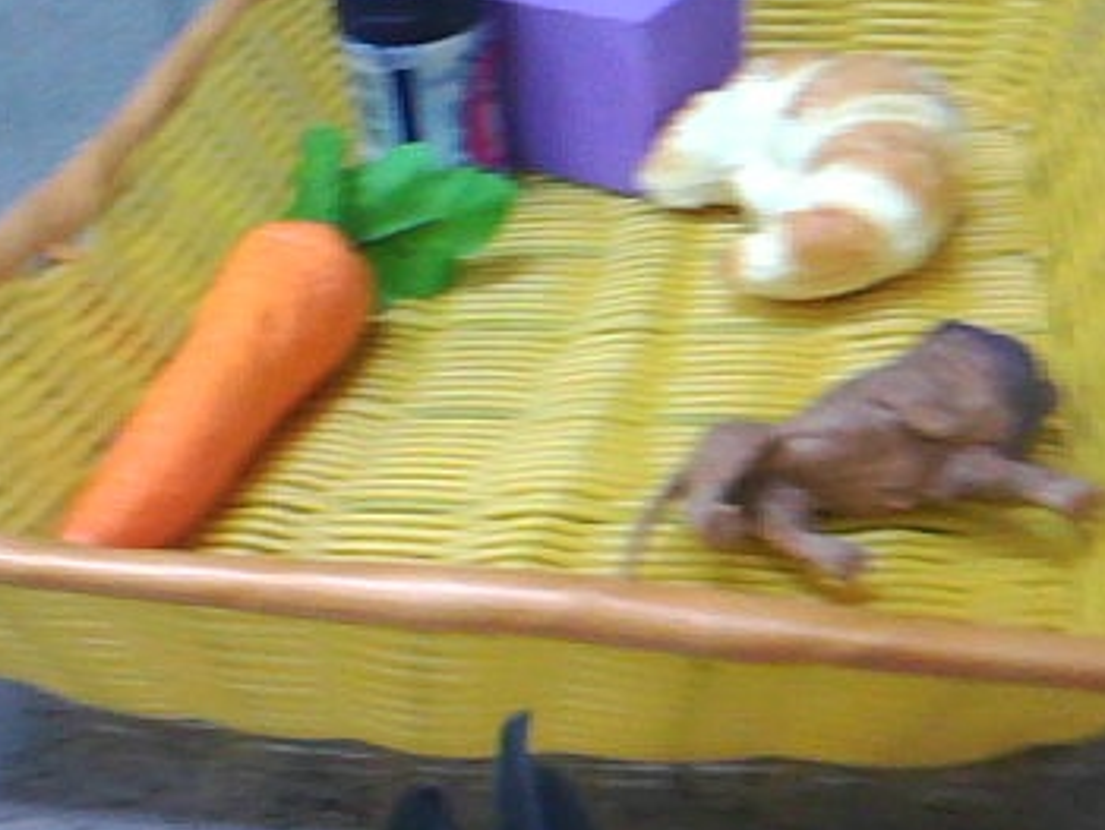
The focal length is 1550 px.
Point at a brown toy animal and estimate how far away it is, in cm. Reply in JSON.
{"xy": [926, 430], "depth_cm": 32.8}
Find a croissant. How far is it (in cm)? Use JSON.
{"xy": [835, 149], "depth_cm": 42.7}
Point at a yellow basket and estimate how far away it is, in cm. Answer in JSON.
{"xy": [408, 582], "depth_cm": 24.2}
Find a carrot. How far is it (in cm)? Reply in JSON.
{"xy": [282, 320], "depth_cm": 39.0}
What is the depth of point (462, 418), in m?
0.403
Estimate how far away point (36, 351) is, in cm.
37.1
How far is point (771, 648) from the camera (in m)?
0.234
